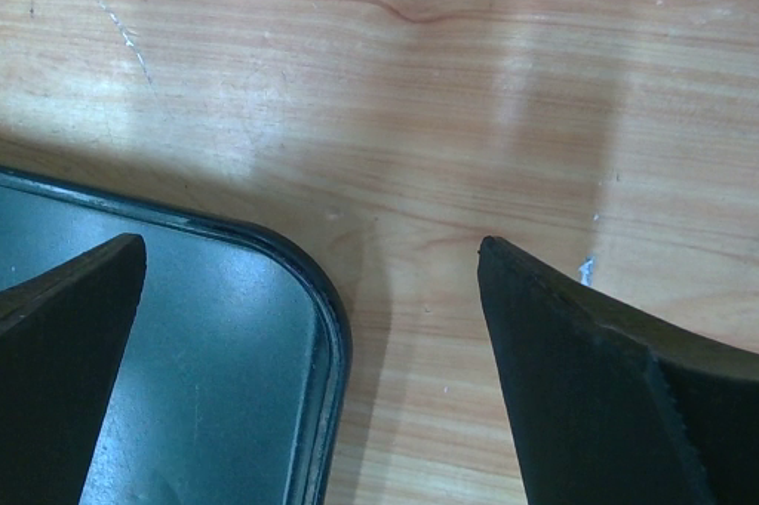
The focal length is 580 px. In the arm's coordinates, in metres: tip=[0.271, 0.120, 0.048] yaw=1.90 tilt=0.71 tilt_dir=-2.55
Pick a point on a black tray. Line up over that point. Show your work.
Black tray: pixel (217, 439)
Where the gripper would land: (337, 217)
Offset right in the image ≈ -0.046 m
Offset up in the image ≈ -0.087 m
Image right, in the arm's axes = (cos(yaw), sin(yaw)) = (cos(1.90), sin(1.90)) = (-0.323, 0.946)
Image up, in the arm's axes = (-sin(yaw), cos(yaw)) = (-0.946, -0.323)
Move = offset right × image right + offset up × image up = -0.046 × (-0.323, 0.946) + (-0.087) × (-0.946, -0.323) = (0.097, -0.015) m
Target = tip + move = (0.271, 0.120) + (0.097, -0.015) = (0.368, 0.105) m
Length of the move = √(0.097² + (-0.015)²) = 0.098 m
Already lined up (within 0.02 m)? 0.098 ≥ 0.02, so no
